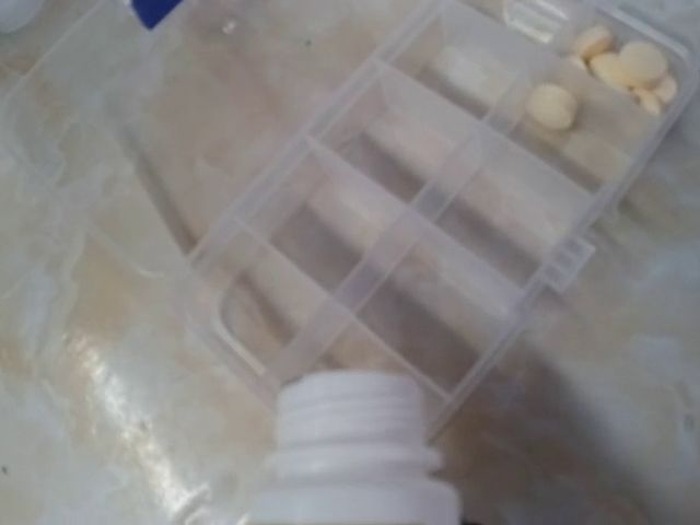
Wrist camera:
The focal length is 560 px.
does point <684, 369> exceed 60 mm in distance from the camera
Yes
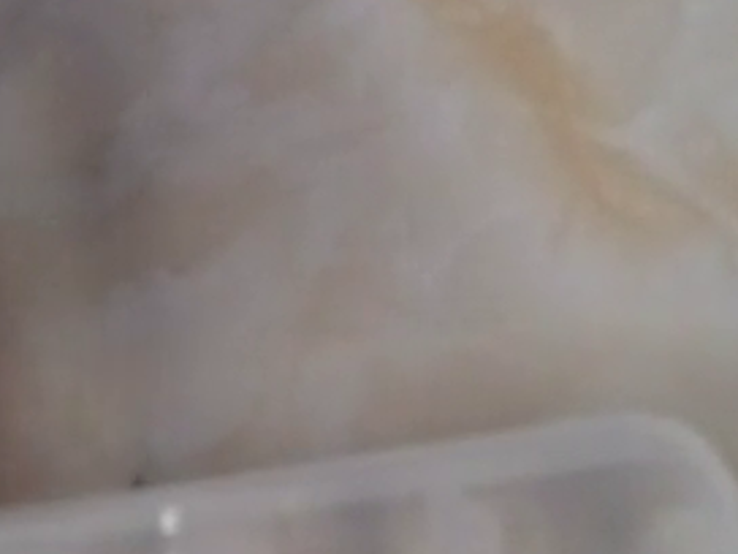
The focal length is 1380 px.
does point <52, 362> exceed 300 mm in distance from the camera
No
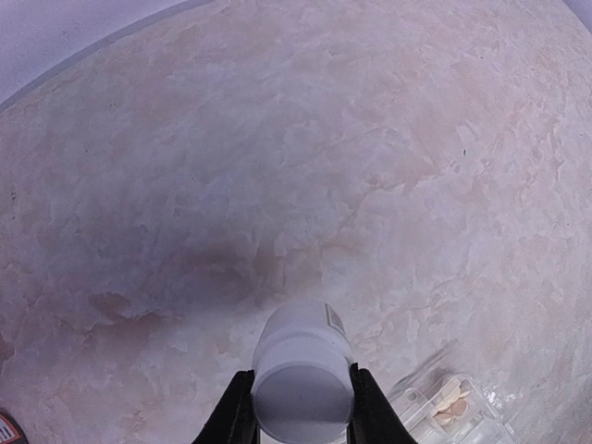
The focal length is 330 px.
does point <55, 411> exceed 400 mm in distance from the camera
No
